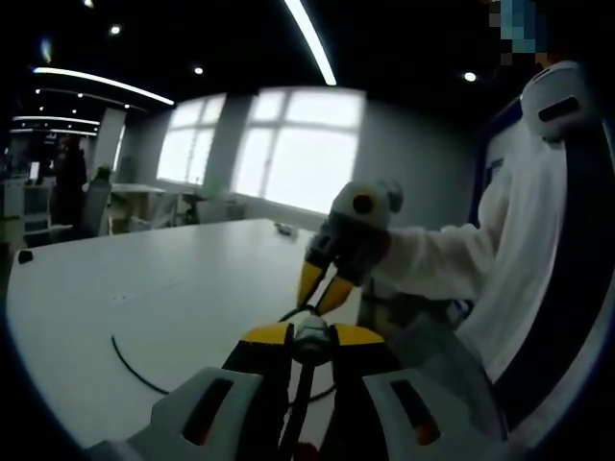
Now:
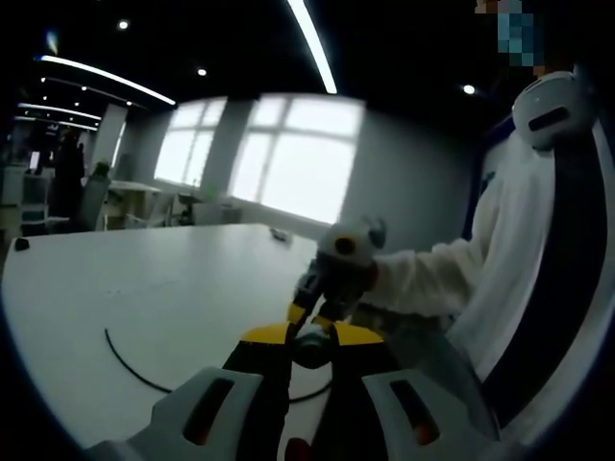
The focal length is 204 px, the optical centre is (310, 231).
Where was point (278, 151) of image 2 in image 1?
[280, 145]
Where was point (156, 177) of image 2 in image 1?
[158, 177]
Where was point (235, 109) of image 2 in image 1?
[235, 105]
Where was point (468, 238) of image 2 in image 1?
[476, 225]
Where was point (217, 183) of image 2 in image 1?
[220, 181]
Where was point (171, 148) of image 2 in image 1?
[172, 148]
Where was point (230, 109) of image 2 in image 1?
[229, 105]
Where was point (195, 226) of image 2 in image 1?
[200, 224]
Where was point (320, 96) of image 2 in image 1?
[320, 88]
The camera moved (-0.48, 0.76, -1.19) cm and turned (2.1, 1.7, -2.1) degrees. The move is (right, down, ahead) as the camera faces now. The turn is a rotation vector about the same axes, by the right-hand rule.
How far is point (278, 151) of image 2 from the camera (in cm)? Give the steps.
Same point in image 1: (280, 145)
Lens distortion: too large to triangulate
Depth by eye ~ 263.2 cm
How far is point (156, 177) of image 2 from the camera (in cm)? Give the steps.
Same point in image 1: (158, 177)
Lens distortion: too large to triangulate
Depth by eye ~ 332.5 cm
